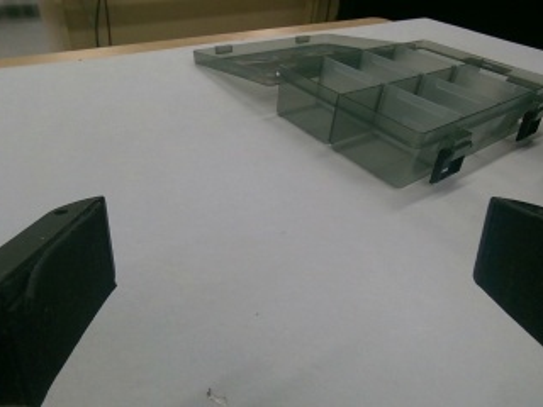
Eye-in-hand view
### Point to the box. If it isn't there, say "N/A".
(413, 109)

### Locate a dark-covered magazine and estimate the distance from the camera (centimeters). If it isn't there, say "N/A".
N/A

